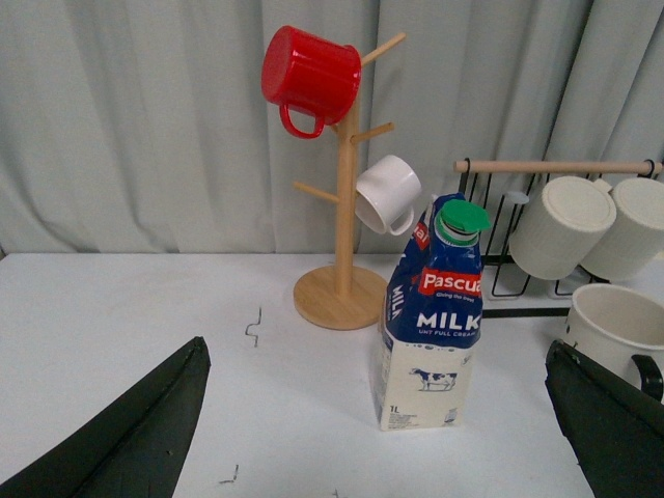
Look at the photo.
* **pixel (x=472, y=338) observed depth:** 305 millimetres
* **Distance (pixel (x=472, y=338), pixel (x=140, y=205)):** 474 millimetres
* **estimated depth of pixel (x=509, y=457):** 354 millimetres
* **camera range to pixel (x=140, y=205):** 572 millimetres
